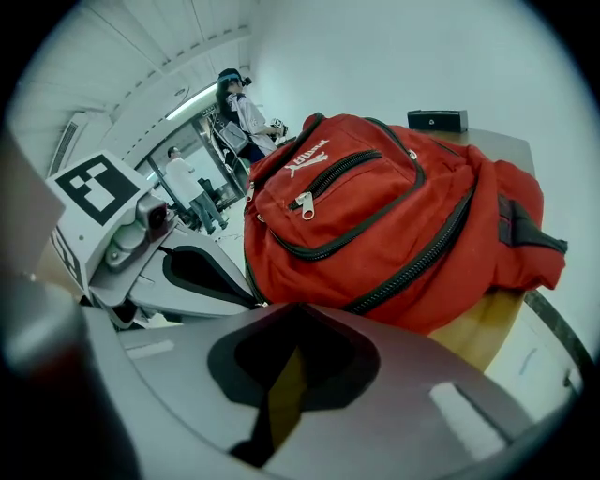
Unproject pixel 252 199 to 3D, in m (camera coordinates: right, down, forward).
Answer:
(-0.093, -0.074, 0.263)

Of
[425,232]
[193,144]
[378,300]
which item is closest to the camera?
[378,300]

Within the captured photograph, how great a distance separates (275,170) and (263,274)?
0.193m

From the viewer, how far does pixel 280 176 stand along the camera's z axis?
0.188 meters

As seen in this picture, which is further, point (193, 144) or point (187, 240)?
point (193, 144)

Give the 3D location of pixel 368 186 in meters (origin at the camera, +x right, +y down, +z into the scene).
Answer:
(0.070, -0.052, 0.132)

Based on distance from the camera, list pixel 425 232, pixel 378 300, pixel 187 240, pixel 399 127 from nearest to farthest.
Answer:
pixel 378 300 → pixel 425 232 → pixel 187 240 → pixel 399 127

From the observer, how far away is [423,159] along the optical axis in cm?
13.7

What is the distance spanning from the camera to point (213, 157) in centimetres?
304.5

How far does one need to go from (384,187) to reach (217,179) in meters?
4.191

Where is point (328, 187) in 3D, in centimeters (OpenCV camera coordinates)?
(3.0, -5.3, 14.3)

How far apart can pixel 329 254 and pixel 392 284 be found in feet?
0.209

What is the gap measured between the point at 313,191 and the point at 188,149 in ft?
14.987

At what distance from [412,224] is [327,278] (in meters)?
0.089

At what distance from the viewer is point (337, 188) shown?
0.454ft

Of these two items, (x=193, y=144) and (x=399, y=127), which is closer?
(x=399, y=127)

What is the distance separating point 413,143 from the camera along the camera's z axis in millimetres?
153

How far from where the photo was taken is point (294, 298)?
11.4cm

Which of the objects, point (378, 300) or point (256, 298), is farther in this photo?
point (256, 298)

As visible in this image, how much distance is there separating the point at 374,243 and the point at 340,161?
0.098 meters

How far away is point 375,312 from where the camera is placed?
76mm

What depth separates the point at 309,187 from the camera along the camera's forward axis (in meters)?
0.156

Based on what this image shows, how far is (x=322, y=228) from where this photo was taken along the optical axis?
0.135m
